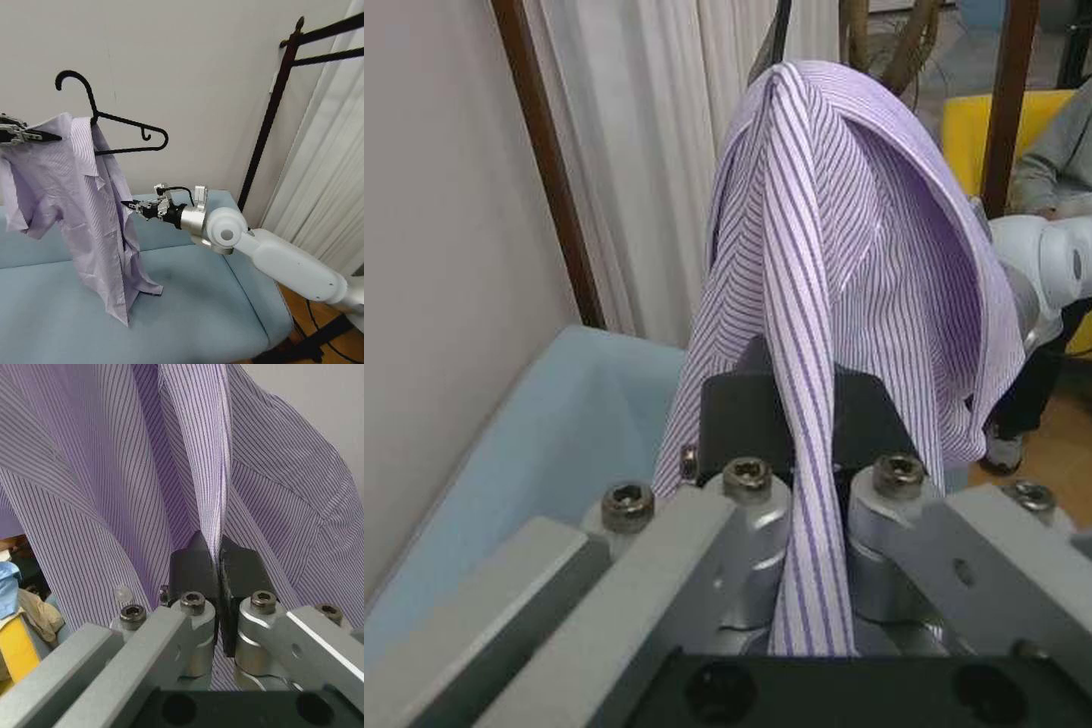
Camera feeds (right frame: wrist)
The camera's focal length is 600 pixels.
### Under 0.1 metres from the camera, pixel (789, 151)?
no

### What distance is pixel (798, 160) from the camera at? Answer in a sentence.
That's 0.179 metres.

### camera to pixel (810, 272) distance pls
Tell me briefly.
Around 0.166 metres.

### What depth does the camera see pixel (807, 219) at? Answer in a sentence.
It's roughly 0.173 metres from the lens.

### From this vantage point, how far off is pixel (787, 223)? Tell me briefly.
0.173 metres from the camera.

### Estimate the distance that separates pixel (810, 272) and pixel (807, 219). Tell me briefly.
About 0.018 metres apart.

